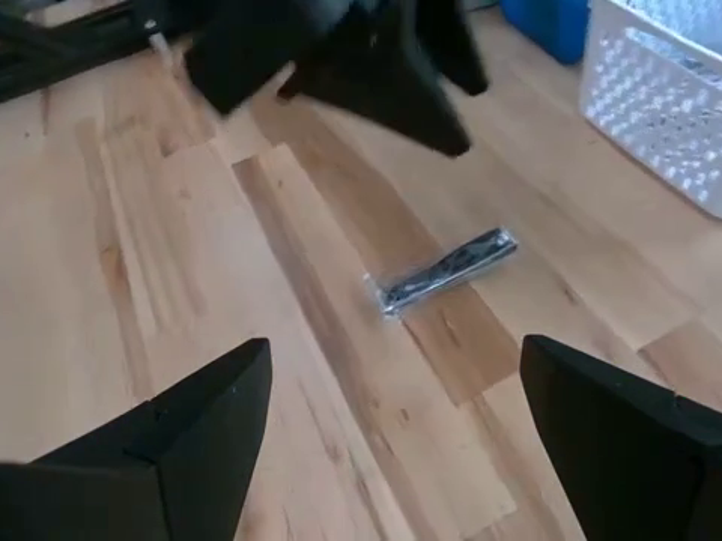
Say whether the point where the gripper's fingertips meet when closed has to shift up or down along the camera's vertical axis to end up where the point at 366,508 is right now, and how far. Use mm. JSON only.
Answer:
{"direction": "down", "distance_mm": 84}

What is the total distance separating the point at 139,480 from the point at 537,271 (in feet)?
0.808

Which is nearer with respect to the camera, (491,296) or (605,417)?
(605,417)

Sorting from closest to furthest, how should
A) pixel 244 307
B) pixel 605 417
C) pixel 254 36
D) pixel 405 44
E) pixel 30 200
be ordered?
pixel 605 417 → pixel 254 36 → pixel 405 44 → pixel 244 307 → pixel 30 200

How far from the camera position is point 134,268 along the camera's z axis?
308 mm

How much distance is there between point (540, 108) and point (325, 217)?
172 mm

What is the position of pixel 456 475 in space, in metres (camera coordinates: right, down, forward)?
(0.041, 0.089, 0.211)

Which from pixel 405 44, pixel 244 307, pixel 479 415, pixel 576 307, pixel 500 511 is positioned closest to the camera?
pixel 405 44

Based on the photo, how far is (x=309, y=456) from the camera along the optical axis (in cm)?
22.5

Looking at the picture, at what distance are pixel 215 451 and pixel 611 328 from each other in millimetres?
222

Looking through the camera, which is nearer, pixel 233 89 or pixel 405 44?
pixel 233 89

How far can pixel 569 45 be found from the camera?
35.2 cm

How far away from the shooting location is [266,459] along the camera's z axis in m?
0.226

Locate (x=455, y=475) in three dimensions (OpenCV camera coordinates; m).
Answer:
(0.041, 0.089, 0.212)

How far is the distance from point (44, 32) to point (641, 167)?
50.7 centimetres

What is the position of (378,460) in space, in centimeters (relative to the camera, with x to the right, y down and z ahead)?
(0.8, 8.6, 22.0)

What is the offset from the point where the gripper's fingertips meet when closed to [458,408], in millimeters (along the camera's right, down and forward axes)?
(36, 46, 119)

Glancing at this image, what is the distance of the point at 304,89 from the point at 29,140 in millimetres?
347

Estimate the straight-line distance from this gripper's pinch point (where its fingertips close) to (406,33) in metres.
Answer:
0.112

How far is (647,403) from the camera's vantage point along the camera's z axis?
72 millimetres

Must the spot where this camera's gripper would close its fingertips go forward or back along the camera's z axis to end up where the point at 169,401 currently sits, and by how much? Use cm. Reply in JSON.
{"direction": "back", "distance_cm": 3.7}

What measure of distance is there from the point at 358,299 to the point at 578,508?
0.629ft

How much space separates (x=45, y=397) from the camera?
262 mm

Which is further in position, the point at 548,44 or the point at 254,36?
the point at 548,44

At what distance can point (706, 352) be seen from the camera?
8.96 inches

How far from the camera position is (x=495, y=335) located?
248mm

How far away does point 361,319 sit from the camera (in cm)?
26.4
